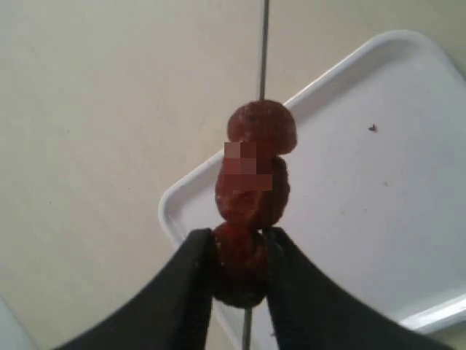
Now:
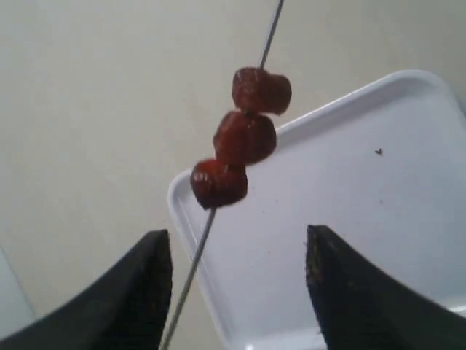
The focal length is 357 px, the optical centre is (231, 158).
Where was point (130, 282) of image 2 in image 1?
on the gripper
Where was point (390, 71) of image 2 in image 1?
[369, 37]
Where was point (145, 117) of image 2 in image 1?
[120, 136]
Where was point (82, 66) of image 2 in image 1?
[46, 95]
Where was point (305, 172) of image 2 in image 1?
[298, 164]
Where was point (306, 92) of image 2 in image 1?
[283, 77]
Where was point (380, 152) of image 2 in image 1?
[374, 128]
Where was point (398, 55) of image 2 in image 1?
[375, 18]
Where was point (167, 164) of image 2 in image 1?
[152, 181]
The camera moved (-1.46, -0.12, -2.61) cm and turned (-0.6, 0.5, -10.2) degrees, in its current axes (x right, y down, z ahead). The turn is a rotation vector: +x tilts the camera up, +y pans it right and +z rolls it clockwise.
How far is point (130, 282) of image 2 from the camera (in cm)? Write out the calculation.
In image 1: it moves with the camera, so can't triangulate
Depth by eye ≈ 8.4 cm
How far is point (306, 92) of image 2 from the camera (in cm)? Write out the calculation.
In image 1: (283, 77)
Lens distortion: small
Corrected for the turn = (283, 77) rotated by (0.6, -0.5, 10.2) degrees = (294, 83)
Parallax in x = 294 - 306 = -12 px
Pixels from centre = 294 - 231 = 63 px
Depth = (focal length * move right - pixels from centre * move ahead) / parallax = (357 * (-1.46) - 63 * (-2.61)) / (-12) = (-521.22 - (-164.43)) / (-12) = -356.79 / (-12) = 29.7 cm
